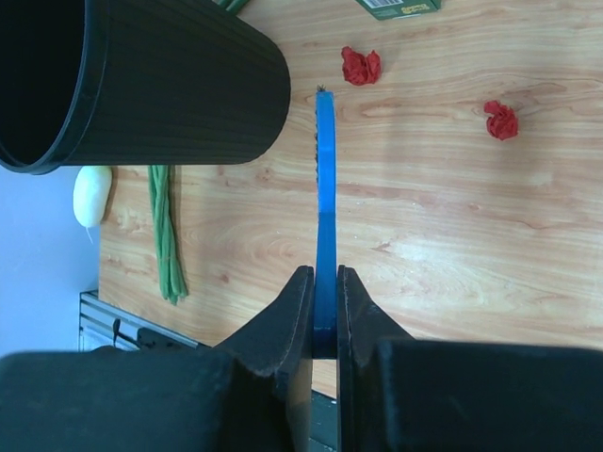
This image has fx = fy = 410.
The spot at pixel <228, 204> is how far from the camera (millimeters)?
Approximately 605 millimeters.
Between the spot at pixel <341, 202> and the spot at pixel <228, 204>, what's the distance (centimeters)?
The distance is about 19 centimeters.
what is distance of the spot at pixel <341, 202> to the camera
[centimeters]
Approximately 49 centimeters.
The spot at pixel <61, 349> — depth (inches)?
I'd say 33 inches.
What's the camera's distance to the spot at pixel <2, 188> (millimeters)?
Maybe 725 millimeters.
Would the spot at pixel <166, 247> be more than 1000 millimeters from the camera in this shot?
No
